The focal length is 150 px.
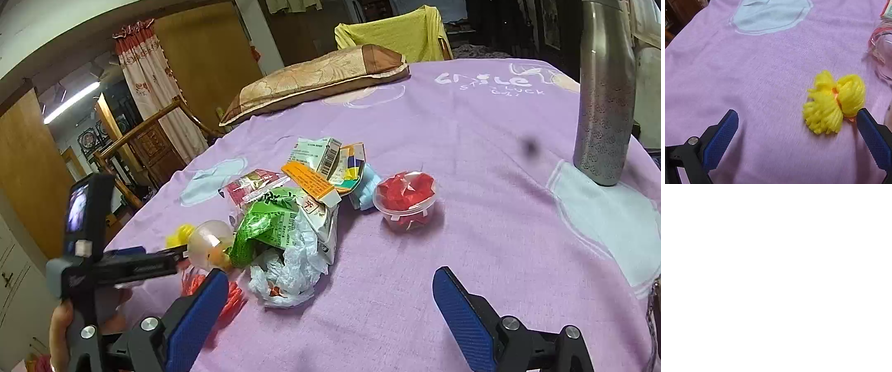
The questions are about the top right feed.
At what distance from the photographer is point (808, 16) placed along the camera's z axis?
20.0 centimetres

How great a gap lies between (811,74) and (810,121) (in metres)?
0.059

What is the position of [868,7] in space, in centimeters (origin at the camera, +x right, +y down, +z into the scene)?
(16.2, -15.0, 19.2)

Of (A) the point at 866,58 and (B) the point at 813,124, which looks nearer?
(B) the point at 813,124

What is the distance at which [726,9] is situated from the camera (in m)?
0.257

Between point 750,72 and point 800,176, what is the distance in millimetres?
124

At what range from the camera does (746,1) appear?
25.2 centimetres

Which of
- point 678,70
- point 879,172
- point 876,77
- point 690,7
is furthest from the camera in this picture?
point 690,7

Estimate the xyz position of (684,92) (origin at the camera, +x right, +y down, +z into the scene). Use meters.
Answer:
(-0.129, 0.005, 0.169)

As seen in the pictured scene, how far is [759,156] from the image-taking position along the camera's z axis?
121 millimetres

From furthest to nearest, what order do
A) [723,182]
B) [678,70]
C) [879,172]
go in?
[678,70]
[723,182]
[879,172]

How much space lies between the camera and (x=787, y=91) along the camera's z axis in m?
0.148

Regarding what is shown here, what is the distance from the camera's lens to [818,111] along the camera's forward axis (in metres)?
0.109

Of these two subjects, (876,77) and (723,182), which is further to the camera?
(876,77)

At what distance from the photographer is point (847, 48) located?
16.0cm

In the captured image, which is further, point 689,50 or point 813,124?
point 689,50

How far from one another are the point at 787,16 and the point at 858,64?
0.135 meters

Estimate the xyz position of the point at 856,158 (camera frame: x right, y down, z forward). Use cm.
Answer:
(6.4, 6.1, 10.3)

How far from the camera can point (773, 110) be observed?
14.1 centimetres

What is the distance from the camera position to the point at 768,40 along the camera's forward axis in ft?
0.624

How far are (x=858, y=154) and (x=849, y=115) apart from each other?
1.49 inches

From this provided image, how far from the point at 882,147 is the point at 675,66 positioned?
27.9 centimetres

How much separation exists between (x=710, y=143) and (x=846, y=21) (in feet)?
0.725
